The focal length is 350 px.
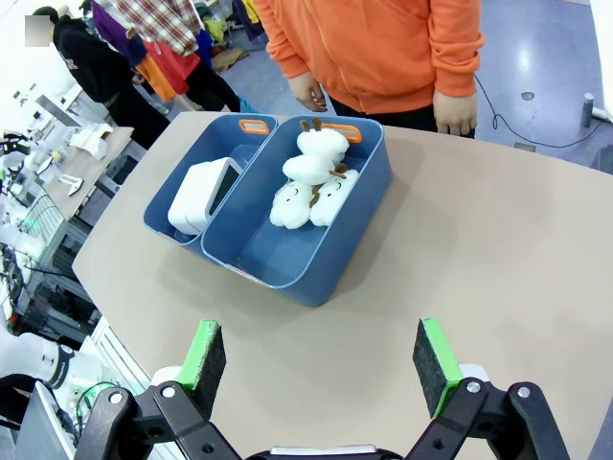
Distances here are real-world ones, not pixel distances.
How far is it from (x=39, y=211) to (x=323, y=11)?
90.48 inches

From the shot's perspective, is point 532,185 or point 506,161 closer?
point 532,185

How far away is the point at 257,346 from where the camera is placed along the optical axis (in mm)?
485

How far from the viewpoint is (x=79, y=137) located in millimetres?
1985

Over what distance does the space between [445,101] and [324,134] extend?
0.24 metres

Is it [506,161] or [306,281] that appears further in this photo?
[506,161]

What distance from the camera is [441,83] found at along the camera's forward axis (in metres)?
0.54

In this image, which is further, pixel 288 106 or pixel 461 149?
pixel 288 106

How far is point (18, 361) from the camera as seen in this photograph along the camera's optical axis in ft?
1.92

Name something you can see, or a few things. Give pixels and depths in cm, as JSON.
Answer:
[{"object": "baskets", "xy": [170, 192], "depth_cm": 65.6}]

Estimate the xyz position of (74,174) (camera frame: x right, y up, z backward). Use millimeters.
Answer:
(-1424, 378, -1760)

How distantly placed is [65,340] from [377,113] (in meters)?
2.12

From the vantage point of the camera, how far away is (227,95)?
202.7 cm

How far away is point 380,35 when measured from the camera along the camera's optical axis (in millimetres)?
506

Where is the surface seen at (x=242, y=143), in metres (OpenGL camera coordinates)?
(-0.142, 0.204, -0.730)

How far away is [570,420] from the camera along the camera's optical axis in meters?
0.26

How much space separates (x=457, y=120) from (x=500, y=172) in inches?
6.51

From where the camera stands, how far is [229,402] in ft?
1.49
